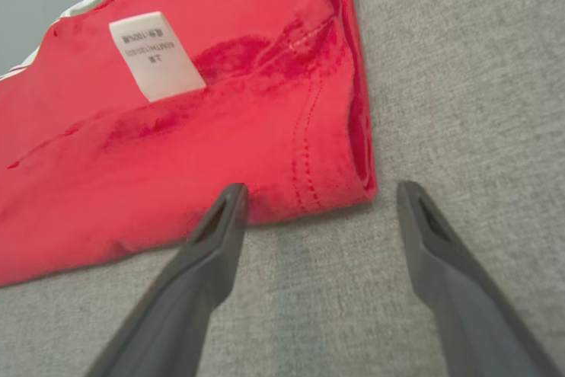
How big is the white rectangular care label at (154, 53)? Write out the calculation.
True size: about 3.0 cm
Opposite edges: (134, 17), (177, 94)
Apparent size = sqrt((177 - 134)^2 + (94 - 17)^2) = 88 px
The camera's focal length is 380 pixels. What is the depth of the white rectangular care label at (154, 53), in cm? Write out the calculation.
Distance from the camera = focal length * true size / apparent size = 380 * 3.0 / 88 = 13.0 cm
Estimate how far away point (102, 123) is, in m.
0.157
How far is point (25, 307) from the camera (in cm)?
16.2
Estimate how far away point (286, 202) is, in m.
0.106
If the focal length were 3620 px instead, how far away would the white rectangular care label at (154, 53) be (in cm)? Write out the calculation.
Distance from the camera = focal length * true size / apparent size = 3620 * 3.0 / 88 = 123.4 cm
